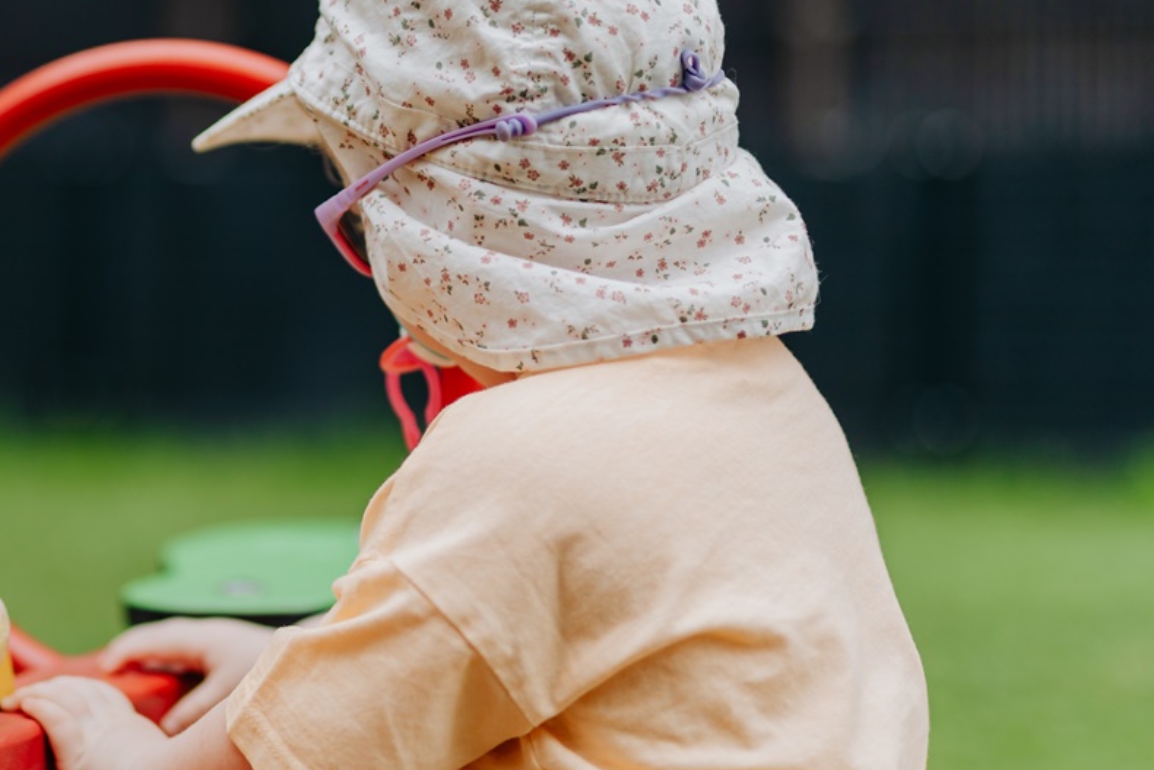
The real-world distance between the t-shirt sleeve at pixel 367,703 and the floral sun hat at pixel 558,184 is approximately 0.2m.
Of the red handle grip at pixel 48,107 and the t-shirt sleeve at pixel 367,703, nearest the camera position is the t-shirt sleeve.
